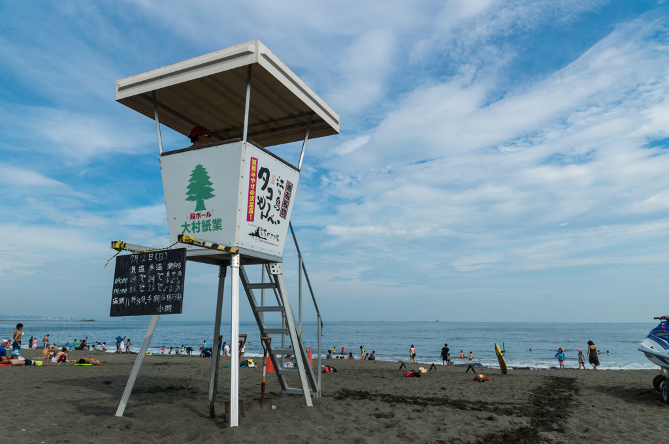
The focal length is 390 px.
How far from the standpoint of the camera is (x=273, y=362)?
8.69 m

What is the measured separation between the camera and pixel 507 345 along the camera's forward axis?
61250 millimetres

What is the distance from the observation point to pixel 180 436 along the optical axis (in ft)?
19.8

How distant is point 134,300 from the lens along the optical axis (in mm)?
5867

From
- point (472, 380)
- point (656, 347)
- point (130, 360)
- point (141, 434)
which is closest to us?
point (141, 434)

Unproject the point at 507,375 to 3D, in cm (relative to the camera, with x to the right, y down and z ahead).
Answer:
(748, 663, 1689)

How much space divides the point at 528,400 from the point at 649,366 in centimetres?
3185

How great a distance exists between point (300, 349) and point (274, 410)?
1222mm

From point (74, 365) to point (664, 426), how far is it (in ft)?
65.9

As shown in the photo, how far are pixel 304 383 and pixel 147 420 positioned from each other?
2902mm

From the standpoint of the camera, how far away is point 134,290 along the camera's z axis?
234 inches

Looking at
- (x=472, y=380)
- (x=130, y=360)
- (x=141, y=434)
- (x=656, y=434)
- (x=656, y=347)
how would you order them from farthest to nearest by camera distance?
(x=130, y=360) → (x=472, y=380) → (x=656, y=347) → (x=656, y=434) → (x=141, y=434)

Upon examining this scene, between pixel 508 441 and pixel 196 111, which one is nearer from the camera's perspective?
pixel 508 441

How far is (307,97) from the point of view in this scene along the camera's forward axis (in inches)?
312

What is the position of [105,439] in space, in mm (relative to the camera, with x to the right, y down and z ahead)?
(-3350, 3187, 5711)

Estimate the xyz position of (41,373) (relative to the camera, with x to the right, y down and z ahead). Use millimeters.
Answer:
(-9758, 5058, 13000)

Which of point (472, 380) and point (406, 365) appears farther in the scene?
point (406, 365)

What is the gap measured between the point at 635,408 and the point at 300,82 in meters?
10.9

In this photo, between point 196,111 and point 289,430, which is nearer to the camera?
point 289,430

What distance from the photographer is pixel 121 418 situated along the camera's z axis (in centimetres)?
669

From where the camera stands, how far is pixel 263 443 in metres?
5.67

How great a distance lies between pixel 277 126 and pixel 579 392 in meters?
11.8

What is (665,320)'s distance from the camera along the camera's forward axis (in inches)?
391
